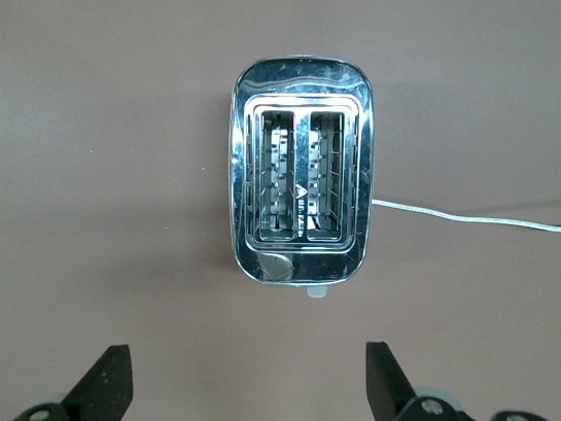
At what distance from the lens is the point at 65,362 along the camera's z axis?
2.147 feet

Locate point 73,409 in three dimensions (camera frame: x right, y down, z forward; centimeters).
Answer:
(-6.1, 5.9, 11.6)

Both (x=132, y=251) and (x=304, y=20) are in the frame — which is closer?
(x=304, y=20)

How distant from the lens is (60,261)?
626 mm

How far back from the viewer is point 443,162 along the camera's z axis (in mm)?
606

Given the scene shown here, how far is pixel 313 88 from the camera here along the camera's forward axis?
1.352 ft

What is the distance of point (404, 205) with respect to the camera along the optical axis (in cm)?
61.6

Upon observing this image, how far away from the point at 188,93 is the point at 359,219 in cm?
32.7

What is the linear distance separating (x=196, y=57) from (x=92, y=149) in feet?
0.693

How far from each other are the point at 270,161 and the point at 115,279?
0.321 metres

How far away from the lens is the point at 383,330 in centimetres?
64.8

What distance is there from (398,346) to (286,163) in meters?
0.359

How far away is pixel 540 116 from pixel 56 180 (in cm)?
74.3

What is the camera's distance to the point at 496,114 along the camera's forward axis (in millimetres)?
595

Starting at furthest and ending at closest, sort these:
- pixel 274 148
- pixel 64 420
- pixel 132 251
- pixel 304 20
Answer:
pixel 132 251 > pixel 304 20 > pixel 274 148 > pixel 64 420

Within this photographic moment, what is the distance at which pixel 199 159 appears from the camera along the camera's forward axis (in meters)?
0.604

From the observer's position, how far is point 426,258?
0.629m

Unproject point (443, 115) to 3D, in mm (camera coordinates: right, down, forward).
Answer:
(243, -142, 595)

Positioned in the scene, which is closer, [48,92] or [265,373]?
[48,92]

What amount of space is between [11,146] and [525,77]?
30.72 inches

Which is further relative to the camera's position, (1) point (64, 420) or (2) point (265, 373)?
(2) point (265, 373)

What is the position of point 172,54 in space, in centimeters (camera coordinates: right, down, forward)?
(-16.0, -23.1, 58.1)

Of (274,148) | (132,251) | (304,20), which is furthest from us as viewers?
(132,251)
